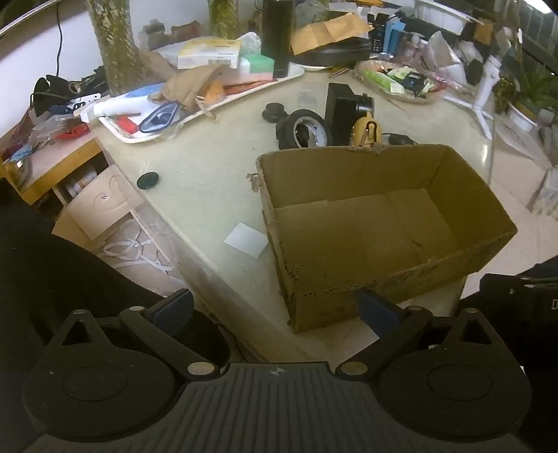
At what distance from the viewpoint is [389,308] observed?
0.101 metres

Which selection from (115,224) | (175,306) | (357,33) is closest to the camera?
(175,306)

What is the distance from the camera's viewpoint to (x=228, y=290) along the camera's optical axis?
234 millimetres

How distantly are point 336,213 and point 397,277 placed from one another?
0.421 feet

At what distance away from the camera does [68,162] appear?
0.502m

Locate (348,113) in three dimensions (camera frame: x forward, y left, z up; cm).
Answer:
(29.3, -9.2, 14.9)

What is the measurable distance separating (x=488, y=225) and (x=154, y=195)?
38.5 centimetres

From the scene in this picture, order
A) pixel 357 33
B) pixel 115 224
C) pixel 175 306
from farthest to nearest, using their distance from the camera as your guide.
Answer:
pixel 115 224, pixel 357 33, pixel 175 306

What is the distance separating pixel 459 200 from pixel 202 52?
0.465 meters

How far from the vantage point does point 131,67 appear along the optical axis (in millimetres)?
379

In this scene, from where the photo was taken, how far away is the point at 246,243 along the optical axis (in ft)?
0.836

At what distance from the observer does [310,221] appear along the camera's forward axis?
0.861ft

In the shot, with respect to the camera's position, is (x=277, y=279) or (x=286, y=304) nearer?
(x=286, y=304)

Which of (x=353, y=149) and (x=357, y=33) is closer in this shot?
(x=353, y=149)

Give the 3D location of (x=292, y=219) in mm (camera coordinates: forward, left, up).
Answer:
(263, -17, 13)

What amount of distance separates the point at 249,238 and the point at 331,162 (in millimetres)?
108

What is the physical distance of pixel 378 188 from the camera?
0.922 feet

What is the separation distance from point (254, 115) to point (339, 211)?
24.3cm

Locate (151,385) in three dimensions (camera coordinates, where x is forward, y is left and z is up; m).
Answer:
(0.049, 0.030, -0.037)

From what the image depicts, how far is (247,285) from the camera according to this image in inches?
9.03

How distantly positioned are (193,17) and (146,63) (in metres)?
0.619

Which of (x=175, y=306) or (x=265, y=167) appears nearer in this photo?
(x=175, y=306)

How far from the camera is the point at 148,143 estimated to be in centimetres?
35.7
